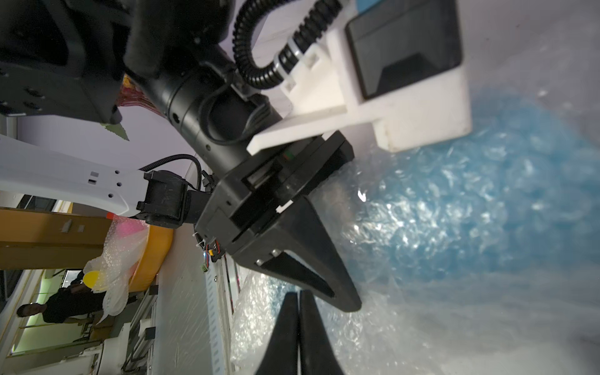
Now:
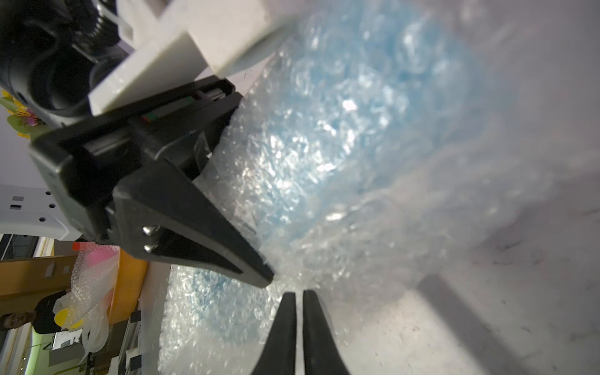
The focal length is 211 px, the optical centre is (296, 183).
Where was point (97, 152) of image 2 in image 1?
[256, 185]
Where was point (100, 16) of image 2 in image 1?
[273, 70]
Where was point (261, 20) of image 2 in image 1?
[459, 130]
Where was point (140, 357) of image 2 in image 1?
[154, 329]
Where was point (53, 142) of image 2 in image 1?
[239, 178]
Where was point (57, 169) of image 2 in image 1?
[241, 201]
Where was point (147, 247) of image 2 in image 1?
[259, 261]
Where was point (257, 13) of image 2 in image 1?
[457, 125]
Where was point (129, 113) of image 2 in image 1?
[276, 152]
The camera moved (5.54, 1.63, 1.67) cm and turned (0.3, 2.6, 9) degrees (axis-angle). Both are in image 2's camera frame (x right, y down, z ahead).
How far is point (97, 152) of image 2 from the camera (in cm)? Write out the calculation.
Match in image 1: (256, 185)
Lens distortion: small
Corrected for the turn = (256, 185) rotated by (-0.3, -2.6, -9) degrees = (247, 193)
Shift in x = 247 - 97 = 150 px
Pixels from centre = 247 - 296 = -49 px
Depth = (focal length * move right - pixels from centre * move ahead) / shift = (211 * 5.54 - (-49) * 1.67) / 150 = (1168.94 - (-81.83)) / 150 = 1250.77 / 150 = 8.3 cm
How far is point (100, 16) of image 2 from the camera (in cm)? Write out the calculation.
Match in image 1: (273, 70)
Lens distortion: small, but non-square pixels can throw off triangulation
Depth by eye ~ 8.5 cm
